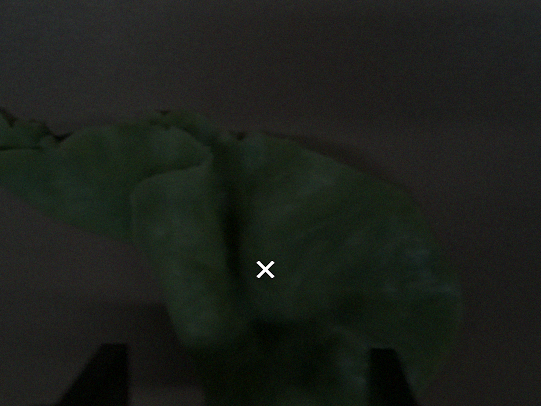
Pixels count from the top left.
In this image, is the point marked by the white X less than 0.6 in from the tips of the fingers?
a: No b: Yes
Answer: a
